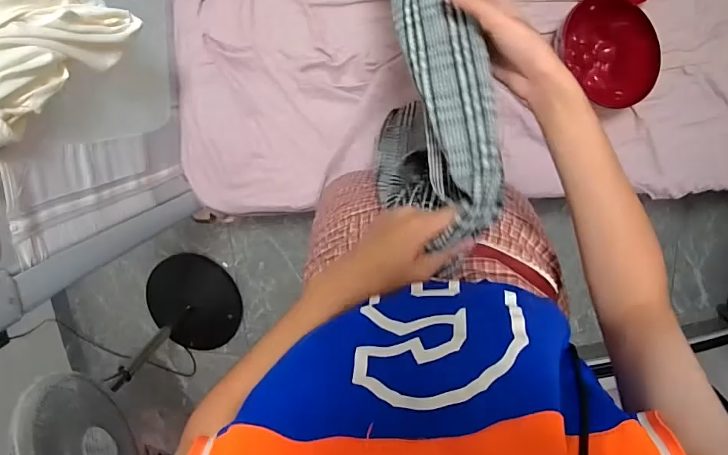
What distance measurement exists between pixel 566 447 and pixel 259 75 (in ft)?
2.730

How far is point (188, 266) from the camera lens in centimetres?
150.8

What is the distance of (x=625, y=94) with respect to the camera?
0.802 metres

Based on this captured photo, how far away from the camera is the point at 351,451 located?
240 mm

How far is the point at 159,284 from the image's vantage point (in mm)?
1568

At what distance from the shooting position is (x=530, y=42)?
0.360 metres

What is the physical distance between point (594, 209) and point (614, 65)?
1.893ft

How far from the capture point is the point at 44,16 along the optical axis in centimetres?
39.9

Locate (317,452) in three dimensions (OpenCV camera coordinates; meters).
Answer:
(-0.024, 0.126, 0.241)

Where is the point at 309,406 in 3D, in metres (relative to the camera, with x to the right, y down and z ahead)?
(-0.032, 0.111, 0.276)

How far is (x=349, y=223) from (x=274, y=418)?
0.382 meters

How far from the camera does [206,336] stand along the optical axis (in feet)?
4.984

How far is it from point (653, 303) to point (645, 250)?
4.6cm

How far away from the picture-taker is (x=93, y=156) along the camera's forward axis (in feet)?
1.976

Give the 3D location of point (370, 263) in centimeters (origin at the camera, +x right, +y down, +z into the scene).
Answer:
(0.5, 2.9, 38.8)

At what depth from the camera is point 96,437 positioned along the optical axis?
29.54 inches

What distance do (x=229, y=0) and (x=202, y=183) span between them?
37.6 centimetres
